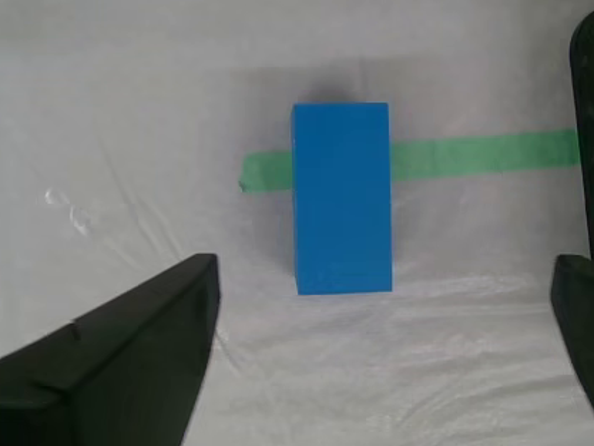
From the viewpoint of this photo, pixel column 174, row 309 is 8.7 cm away.
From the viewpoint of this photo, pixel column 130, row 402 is 7.5 cm away.
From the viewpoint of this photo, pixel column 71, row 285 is 26.9 cm away.
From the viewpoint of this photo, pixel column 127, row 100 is 26.3 cm away.
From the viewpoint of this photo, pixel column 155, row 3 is 26.0 cm away.
